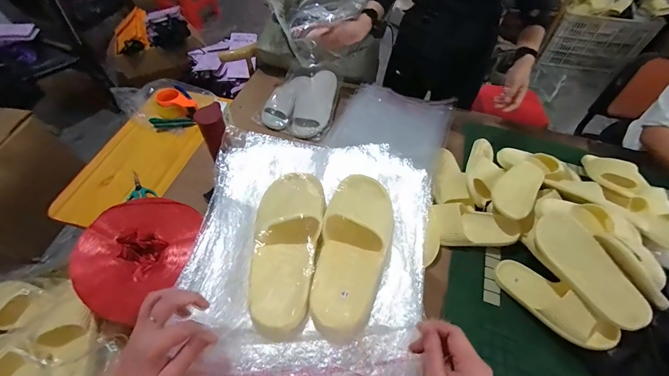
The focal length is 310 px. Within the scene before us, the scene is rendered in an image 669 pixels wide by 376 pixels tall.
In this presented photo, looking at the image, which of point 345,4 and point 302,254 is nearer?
point 302,254

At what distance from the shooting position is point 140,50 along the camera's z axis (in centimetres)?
186.4

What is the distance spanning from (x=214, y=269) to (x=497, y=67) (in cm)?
105.5

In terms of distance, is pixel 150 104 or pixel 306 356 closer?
pixel 306 356

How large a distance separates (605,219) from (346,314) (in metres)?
0.745

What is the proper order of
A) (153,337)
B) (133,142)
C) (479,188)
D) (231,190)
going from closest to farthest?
(153,337)
(231,190)
(479,188)
(133,142)

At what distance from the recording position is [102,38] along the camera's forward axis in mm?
2099

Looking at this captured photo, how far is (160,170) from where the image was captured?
98.4 cm

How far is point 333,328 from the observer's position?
0.428 metres

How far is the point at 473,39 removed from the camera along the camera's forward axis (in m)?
1.204

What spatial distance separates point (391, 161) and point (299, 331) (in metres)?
0.341

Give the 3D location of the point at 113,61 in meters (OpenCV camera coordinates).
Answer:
(-1.306, -0.749, 1.851)

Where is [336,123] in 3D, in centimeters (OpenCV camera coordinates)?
(0.7, -21.5, 104.3)

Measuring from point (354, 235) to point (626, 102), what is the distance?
1590 millimetres

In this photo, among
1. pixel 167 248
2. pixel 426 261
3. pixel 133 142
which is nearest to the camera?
pixel 167 248

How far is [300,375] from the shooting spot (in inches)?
15.96

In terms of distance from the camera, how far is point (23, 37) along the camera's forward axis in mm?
1560

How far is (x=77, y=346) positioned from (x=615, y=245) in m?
1.184

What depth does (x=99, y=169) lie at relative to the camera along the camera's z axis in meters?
0.942

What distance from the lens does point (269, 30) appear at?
119.2 centimetres

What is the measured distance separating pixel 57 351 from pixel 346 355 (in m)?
0.654

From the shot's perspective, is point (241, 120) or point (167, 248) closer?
point (167, 248)

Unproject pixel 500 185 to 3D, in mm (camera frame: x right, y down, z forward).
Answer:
(439, -7, 829)
